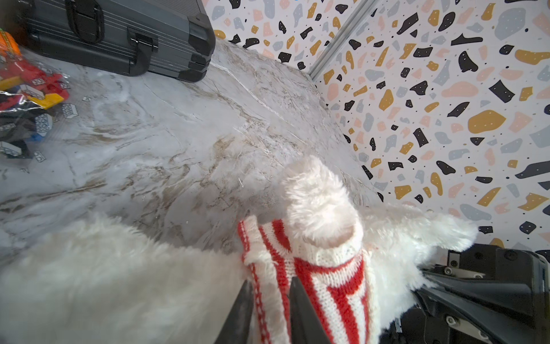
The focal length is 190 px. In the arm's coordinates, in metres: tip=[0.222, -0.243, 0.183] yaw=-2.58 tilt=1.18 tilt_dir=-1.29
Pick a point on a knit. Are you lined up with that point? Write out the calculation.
Knit: pixel (331, 271)
Where the gripper would land if lowered straight down: (269, 293)
Error right in the picture ≈ 0.028 m
Error up in the picture ≈ 0.009 m
Picture right, in the arm's axes = (cos(yaw), sin(yaw)) = (cos(-2.58), sin(-2.58)) = (-0.846, -0.533)
Picture up, in the arm's axes = (-sin(yaw), cos(yaw)) = (0.533, -0.846)
Move = error right · picture right + error up · picture up = 0.028 · (-0.846, -0.533) + 0.009 · (0.533, -0.846) = (-0.019, -0.023) m
Goal = tip + move = (0.222, -0.243) + (-0.019, -0.023) = (0.203, -0.266) m
Length of the move = √((-0.019)² + (-0.023)²) = 0.030 m
Lined up (within 0.02 m)? 0.030 ≥ 0.02, so no
